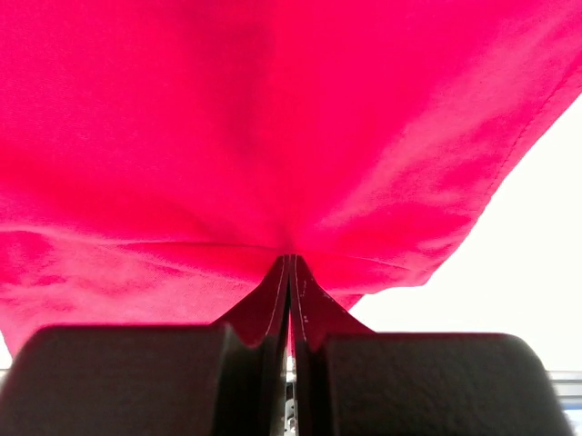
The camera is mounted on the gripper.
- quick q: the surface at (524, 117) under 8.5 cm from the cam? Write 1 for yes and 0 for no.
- 0
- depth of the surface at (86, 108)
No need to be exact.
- 12 cm
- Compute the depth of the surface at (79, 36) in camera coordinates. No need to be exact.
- 10 cm
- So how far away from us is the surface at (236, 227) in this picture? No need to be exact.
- 15 cm
